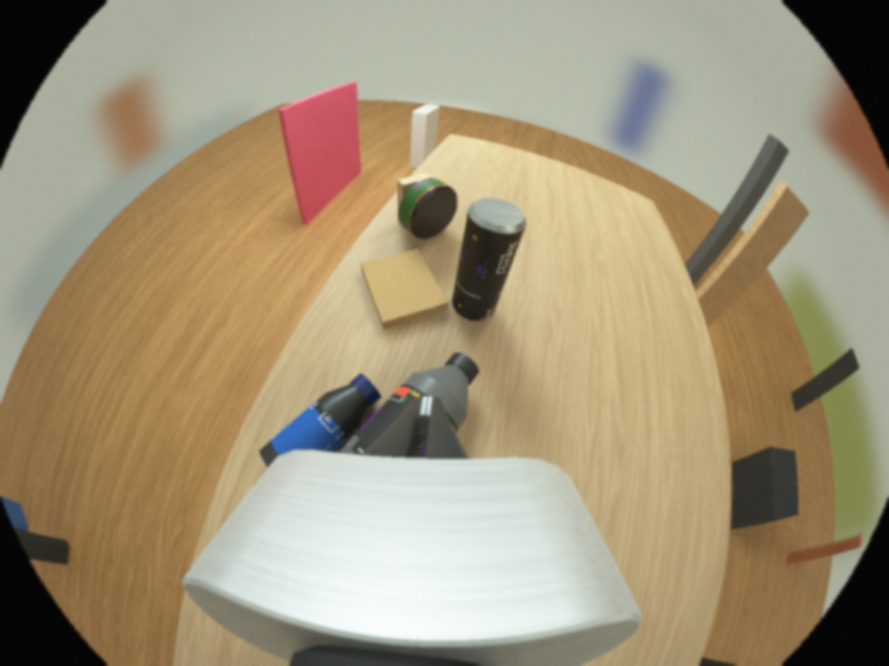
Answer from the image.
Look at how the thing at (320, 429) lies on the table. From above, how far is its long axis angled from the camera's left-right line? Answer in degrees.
48°

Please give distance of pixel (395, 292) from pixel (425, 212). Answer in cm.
11.7 cm

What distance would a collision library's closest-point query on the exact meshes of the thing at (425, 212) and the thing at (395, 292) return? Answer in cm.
2.3 cm

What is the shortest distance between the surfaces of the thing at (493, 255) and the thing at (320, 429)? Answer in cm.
13.0 cm

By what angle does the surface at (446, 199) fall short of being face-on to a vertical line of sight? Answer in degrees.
90°

